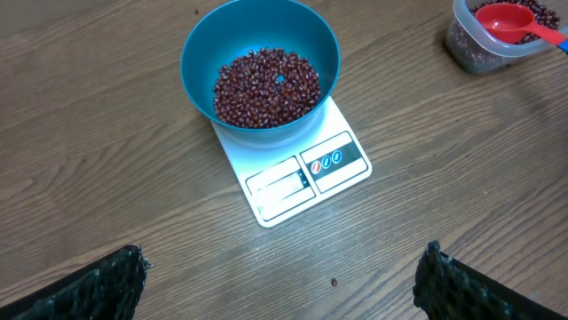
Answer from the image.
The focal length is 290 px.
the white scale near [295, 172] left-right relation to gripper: Right
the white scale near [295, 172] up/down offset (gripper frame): 9.2 centimeters down
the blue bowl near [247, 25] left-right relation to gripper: Left
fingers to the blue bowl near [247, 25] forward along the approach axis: 31.5 centimeters
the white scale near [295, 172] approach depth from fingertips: 23.5 centimeters
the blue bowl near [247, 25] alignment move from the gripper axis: 4.6 centimeters left / 6.6 centimeters up
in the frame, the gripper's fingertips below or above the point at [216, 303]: Above
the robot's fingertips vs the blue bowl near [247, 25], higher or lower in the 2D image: Lower
